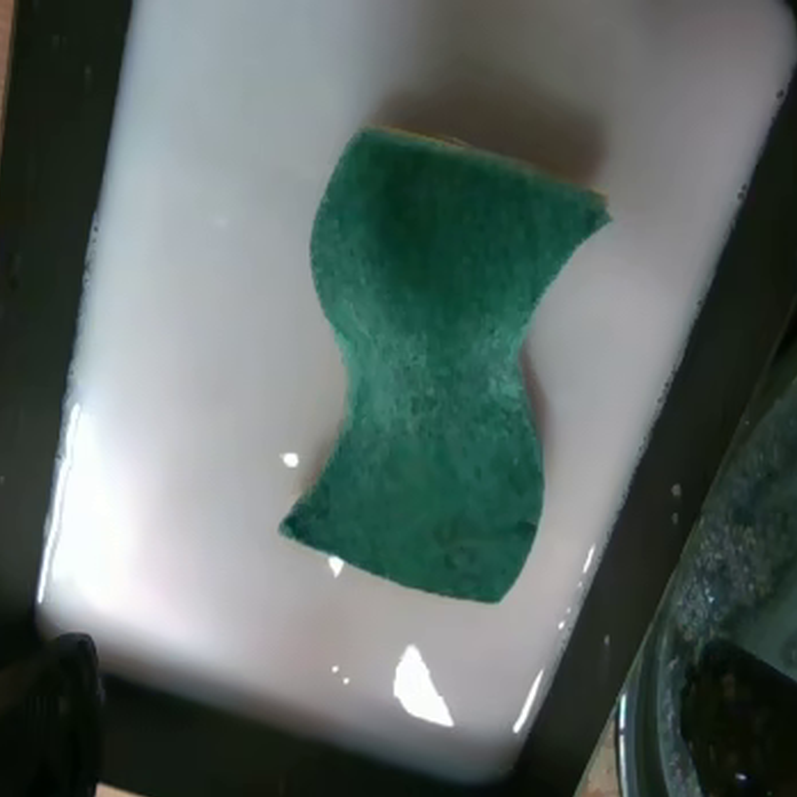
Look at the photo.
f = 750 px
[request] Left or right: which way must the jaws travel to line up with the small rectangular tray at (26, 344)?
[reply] left
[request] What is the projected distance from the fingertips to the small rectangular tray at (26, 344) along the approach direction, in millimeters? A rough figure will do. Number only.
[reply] 119
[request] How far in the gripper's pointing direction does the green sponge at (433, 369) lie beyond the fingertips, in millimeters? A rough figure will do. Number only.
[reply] 106
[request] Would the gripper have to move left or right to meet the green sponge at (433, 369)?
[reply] right
